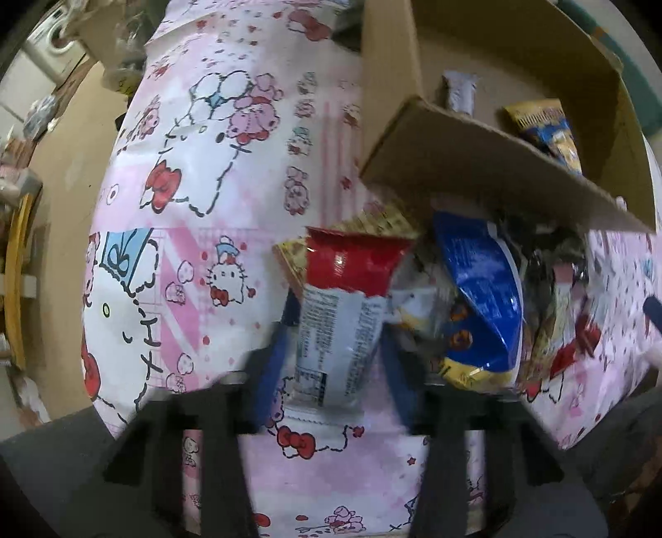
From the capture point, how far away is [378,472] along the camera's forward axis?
117mm

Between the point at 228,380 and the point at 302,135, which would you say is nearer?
the point at 228,380

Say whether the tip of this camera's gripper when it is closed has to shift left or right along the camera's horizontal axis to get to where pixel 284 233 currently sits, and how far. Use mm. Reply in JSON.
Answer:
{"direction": "left", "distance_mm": 27}

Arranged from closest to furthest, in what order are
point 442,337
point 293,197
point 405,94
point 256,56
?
point 405,94 → point 442,337 → point 293,197 → point 256,56

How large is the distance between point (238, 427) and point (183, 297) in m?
0.095

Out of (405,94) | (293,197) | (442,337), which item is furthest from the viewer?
(293,197)

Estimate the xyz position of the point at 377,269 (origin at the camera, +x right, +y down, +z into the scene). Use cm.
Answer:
(1.8, 0.2, 10.2)

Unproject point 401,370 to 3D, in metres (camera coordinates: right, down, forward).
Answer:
(0.025, 0.038, 0.084)

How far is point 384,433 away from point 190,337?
0.411 ft

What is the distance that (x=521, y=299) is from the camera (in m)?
0.105

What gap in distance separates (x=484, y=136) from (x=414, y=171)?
5.5cm

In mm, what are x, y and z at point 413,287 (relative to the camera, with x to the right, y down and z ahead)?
(47, 12, 142)

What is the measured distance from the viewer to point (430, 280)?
0.141 metres

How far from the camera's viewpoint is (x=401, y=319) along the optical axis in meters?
0.121

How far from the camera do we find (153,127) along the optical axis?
15.1 centimetres

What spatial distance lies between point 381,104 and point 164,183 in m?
0.141

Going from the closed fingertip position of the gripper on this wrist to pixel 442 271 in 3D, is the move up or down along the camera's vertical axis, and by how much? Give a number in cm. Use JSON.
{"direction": "up", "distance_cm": 3.2}

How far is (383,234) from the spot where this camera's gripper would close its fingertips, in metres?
0.058

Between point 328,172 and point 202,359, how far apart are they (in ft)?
0.439

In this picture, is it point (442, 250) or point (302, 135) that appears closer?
point (442, 250)

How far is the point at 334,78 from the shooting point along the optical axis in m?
0.164

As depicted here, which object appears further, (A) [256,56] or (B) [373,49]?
(A) [256,56]

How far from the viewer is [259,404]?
7.0 centimetres

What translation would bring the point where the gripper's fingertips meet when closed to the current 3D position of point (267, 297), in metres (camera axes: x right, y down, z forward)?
(-0.035, -0.018, 0.004)

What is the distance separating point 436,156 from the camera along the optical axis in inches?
3.65

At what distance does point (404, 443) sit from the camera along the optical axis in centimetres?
12.2

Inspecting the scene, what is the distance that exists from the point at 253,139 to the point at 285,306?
10.9 cm
